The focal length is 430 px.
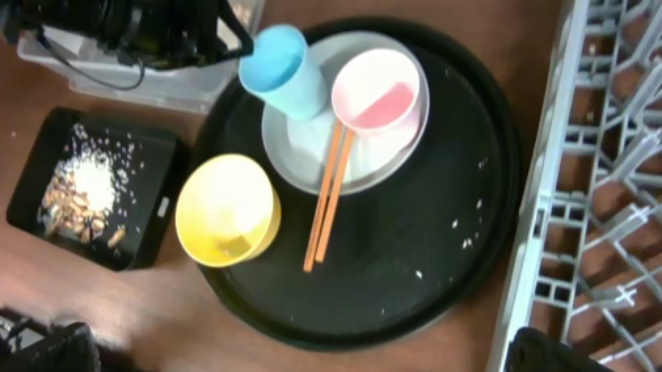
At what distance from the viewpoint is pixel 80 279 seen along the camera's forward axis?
0.549 meters

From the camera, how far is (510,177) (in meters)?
0.389

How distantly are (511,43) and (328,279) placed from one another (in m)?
0.302

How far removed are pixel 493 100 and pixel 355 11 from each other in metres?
0.208

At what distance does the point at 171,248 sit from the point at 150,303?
0.071 meters

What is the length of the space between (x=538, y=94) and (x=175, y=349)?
46.8 cm

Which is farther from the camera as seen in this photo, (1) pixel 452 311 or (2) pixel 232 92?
(2) pixel 232 92

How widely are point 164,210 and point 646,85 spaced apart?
47.9 centimetres

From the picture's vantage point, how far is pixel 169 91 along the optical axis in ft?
1.728

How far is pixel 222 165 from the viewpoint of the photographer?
46.6 cm

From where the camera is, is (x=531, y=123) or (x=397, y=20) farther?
(x=397, y=20)

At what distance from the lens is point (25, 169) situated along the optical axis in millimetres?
592

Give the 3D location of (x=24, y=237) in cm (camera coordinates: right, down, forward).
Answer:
(-47.0, 7.9, 60.9)

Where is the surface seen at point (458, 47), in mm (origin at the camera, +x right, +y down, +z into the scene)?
(125, -138, 436)

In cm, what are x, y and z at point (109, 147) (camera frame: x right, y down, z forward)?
(-32.0, -5.6, 59.0)

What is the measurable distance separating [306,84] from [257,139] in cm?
11.6

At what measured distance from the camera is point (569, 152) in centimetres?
38.4

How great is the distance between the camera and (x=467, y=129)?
16.81 inches

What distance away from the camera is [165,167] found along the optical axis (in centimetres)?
49.6

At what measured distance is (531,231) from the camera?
0.293 m

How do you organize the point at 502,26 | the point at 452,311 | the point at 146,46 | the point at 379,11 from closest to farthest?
the point at 146,46, the point at 452,311, the point at 502,26, the point at 379,11

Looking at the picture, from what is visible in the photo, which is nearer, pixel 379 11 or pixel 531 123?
pixel 531 123

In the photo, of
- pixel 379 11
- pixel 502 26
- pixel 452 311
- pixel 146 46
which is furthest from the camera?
pixel 379 11
